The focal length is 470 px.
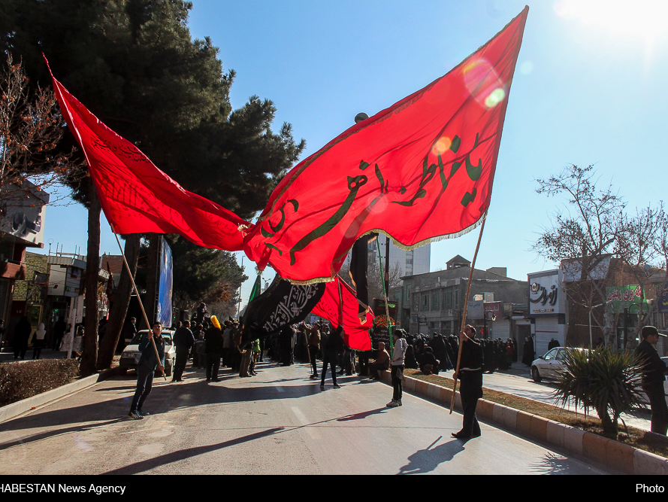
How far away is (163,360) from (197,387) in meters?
1.40

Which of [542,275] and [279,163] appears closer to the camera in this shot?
[279,163]

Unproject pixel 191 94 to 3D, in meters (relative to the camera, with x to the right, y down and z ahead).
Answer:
(-4.24, -4.68, 14.31)

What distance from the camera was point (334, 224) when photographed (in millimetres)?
6398

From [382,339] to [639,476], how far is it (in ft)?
43.4

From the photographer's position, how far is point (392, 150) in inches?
245

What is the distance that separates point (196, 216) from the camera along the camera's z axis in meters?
7.11

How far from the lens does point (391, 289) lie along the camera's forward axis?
6626 cm

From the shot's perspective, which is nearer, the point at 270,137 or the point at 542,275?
the point at 270,137

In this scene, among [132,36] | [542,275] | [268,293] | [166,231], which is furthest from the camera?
[542,275]

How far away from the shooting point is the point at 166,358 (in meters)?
15.7

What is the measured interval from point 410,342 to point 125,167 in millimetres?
16679

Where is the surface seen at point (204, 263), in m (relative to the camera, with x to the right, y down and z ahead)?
(-9.82, 0.97, 36.36)

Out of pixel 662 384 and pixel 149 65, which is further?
pixel 149 65

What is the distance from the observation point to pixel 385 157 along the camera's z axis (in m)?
6.24

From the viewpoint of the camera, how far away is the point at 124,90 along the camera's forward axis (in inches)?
553

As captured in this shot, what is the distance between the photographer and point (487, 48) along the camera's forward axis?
5955 millimetres

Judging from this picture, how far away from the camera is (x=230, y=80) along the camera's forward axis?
1956 centimetres

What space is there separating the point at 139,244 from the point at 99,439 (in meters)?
9.82

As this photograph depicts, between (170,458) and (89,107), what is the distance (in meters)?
11.4

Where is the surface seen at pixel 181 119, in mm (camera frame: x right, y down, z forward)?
(-4650, -4017, 14615)

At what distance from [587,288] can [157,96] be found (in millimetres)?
25273

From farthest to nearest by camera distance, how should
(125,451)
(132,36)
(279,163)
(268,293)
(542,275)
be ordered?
1. (542,275)
2. (279,163)
3. (132,36)
4. (268,293)
5. (125,451)
